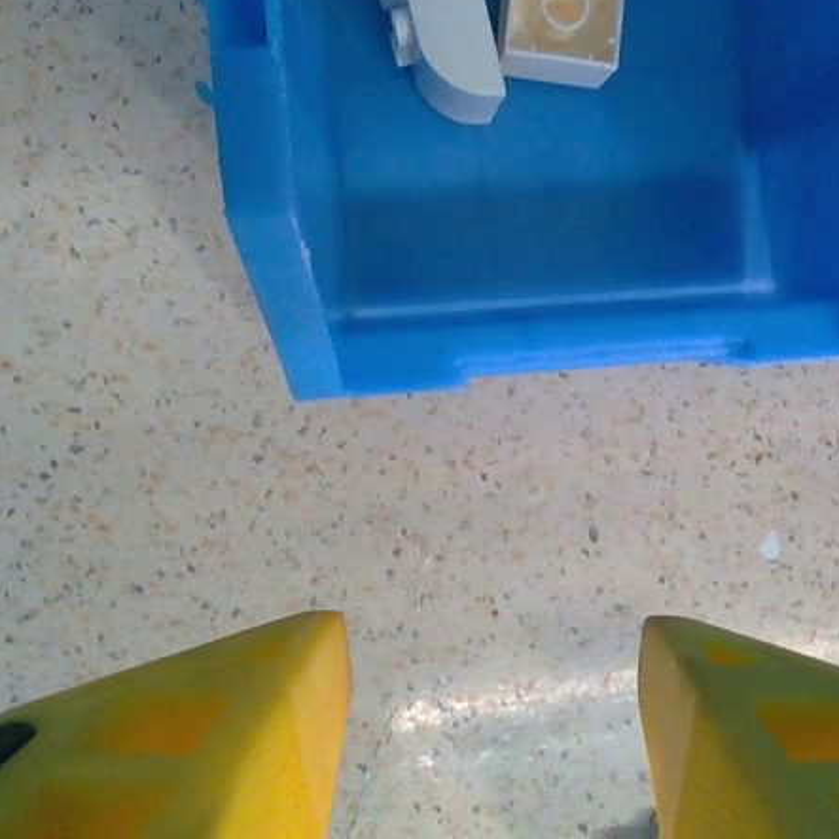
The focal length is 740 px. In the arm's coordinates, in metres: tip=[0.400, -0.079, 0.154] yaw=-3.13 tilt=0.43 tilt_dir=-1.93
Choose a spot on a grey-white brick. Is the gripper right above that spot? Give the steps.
Grey-white brick: at (447, 35)
Going straight down, the gripper lands at: (422, 459)
Gap right in the picture ≈ 0.005 m
Gap up in the picture ≈ 0.115 m
Picture right, in the arm's axes = (cos(yaw), sin(yaw)) = (cos(-3.13), sin(-3.13)) = (-1.000, -0.012)
Picture up, in the arm's axes = (-sin(yaw), cos(yaw)) = (0.012, -1.000)
Move = gap right · picture right + gap up · picture up = 0.005 · (-1.000, -0.012) + 0.115 · (0.012, -1.000) = (-0.004, -0.115) m
New position = tip + move = (0.400, -0.079) + (-0.004, -0.115) = (0.396, -0.194) m
Distance to move = √((-0.004)² + (-0.115)²) = 0.115 m
Lined up (within 0.02 m)? 0.115 ≥ 0.02, so no
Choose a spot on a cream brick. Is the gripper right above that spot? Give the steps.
Cream brick: at (569, 8)
Going straight down, the gripper lands at: (422, 459)
Gap right in the picture ≈ 0.039 m
Gap up in the picture ≈ 0.128 m
Picture right, in the arm's axes = (cos(yaw), sin(yaw)) = (cos(-3.13), sin(-3.13)) = (-1.000, -0.012)
Picture up, in the arm's axes = (-sin(yaw), cos(yaw)) = (0.012, -1.000)
Move = gap right · picture right + gap up · picture up = 0.039 · (-1.000, -0.012) + 0.128 · (0.012, -1.000) = (-0.037, -0.128) m
New position = tip + move = (0.400, -0.079) + (-0.037, -0.128) = (0.363, -0.207) m
Distance to move = √((-0.037)² + (-0.128)²) = 0.133 m
Lined up (within 0.02 m)? 0.133 ≥ 0.02, so no
